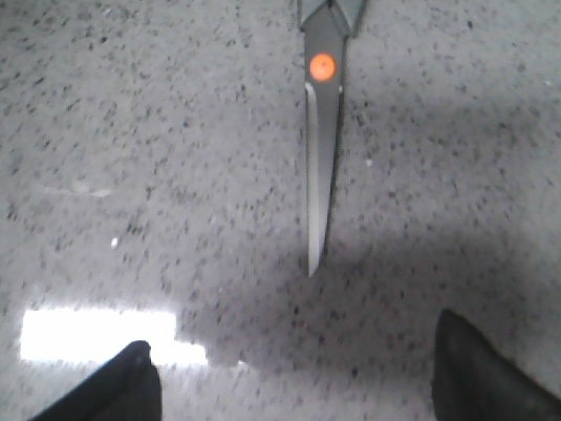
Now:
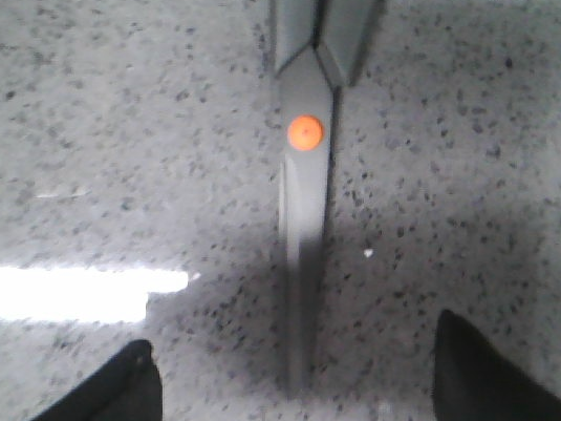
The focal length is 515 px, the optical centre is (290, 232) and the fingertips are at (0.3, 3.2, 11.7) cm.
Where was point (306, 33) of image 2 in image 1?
out of view
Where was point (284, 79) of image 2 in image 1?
[308, 29]
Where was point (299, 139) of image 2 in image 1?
[318, 70]
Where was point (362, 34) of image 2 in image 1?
out of view
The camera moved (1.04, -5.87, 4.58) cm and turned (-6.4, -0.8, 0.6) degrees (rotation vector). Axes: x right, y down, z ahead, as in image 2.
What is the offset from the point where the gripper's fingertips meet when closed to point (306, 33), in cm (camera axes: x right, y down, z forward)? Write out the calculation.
Same point in image 1: out of view, so can't triangulate
Depth ≈ 14.5 cm
Right of the camera = (x - centre x) · depth / focal length = (306 - 290) · 14.5 / 515 = 0.5 cm
Down from the camera = (y - centre y) · depth / focal length = (33 - 232) · 14.5 / 515 = -5.6 cm
From the fingertips = (right, down, depth) - fingertips = (0.5, -5.6, 14.5) - (0.3, 3.2, 11.7) = (0.2, -8.8, 2.8) cm
Would closing now pinch that exact spot? no
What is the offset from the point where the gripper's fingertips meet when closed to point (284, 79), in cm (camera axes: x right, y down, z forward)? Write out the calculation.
Same point in image 1: (308, 29)
Lens distortion: small
Corrected for the turn = (308, 29) rotated by (6.4, 0.8, -0.6) degrees = (314, -41)
Parallax in y = -41 - 79 = -120 px
Pixels from centre = -41 - 232 = -273 px
Depth = (focal length · move down - pixels from centre · move ahead) / parallax = (515 · (-5.87) - (-273) · 4.58) / (-120) = (-3023.05 - (-1250.34)) / (-120) = -1772.71 / (-120) = 14.8 cm
Right of the camera = (x - centre x) · depth / focal length = (284 - 290) · 14.8 / 515 = -0.2 cm
Down from the camera = (y - centre y) · depth / focal length = (79 - 232) · 14.8 / 515 = -4.4 cm
From the fingertips = (right, down, depth) - fingertips = (-0.2, -4.4, 14.8) - (0.3, 3.2, 11.7) = (-0.5, -7.6, 3.1) cm
Would closing now pinch that exact spot? no
